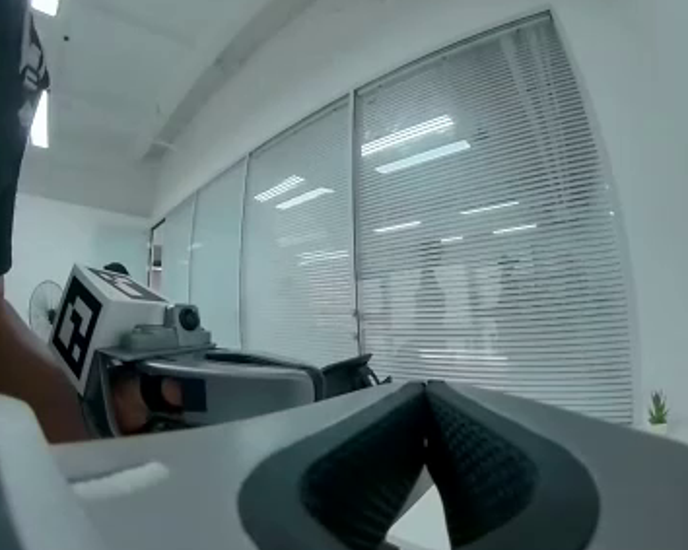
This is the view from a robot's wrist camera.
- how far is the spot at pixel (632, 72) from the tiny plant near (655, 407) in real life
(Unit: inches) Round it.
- approximately 47 inches
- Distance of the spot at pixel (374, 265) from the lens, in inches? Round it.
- approximately 54 inches
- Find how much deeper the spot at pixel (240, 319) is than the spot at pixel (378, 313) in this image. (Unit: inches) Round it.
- approximately 32 inches
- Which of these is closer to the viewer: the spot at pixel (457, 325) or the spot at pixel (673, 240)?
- the spot at pixel (673, 240)
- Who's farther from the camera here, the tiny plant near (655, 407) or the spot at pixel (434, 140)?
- the spot at pixel (434, 140)
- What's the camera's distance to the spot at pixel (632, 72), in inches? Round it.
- approximately 23 inches
